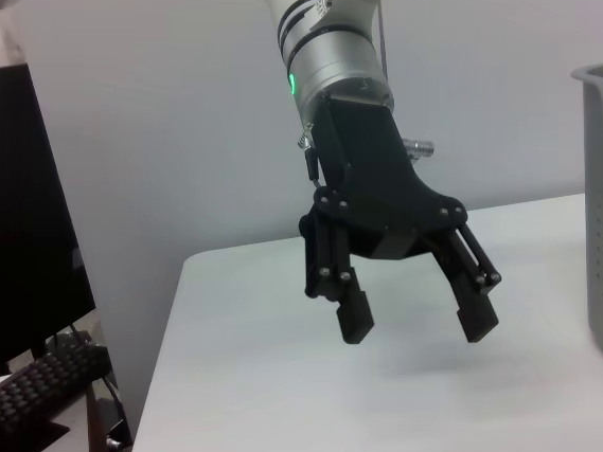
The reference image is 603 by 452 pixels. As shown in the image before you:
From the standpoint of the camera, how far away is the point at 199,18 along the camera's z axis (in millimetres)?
720

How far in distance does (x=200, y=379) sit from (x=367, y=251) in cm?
19.7

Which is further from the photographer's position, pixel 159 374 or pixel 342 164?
pixel 159 374

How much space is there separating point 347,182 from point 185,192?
1.455ft

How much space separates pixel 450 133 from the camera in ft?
2.548

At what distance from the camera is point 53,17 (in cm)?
72.1

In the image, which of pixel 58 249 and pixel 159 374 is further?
pixel 58 249

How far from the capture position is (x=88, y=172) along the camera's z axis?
78.1cm

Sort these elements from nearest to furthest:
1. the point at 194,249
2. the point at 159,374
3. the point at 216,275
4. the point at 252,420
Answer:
1. the point at 252,420
2. the point at 159,374
3. the point at 216,275
4. the point at 194,249

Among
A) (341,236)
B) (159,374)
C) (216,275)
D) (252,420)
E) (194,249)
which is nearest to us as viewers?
(341,236)

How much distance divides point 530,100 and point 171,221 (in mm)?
459

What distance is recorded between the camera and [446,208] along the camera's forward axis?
0.394 m

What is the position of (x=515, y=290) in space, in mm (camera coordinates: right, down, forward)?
(189, 57, 566)

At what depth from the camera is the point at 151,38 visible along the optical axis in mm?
728

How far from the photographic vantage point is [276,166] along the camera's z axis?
782 millimetres

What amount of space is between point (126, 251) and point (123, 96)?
0.194 m

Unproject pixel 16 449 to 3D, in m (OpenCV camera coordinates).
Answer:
(-0.345, 0.271, 0.788)

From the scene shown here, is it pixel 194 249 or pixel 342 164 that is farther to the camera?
pixel 194 249

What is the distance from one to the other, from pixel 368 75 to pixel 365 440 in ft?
0.786

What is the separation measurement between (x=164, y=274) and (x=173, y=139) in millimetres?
178

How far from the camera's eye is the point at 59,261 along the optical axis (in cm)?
88.6

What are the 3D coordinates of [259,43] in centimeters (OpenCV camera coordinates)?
(-4.8, -20.6, 73.1)

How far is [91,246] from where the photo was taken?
815 mm
